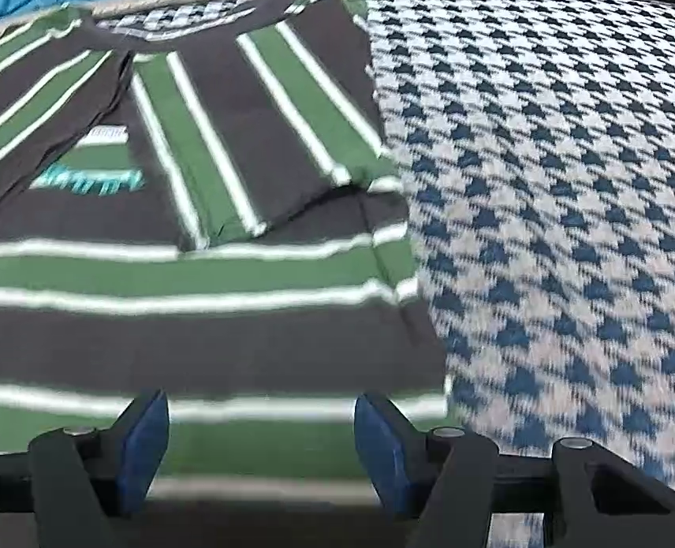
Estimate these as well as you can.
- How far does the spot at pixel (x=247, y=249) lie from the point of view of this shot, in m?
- 0.272 m
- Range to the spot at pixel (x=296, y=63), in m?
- 0.350 m
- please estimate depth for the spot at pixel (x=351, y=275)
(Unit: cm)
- 25.0 cm
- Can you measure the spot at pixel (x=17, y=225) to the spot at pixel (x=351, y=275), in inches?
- 7.3 in
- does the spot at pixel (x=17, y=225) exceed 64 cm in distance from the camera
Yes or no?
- no
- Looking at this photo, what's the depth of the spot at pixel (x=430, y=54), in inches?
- 14.6 in
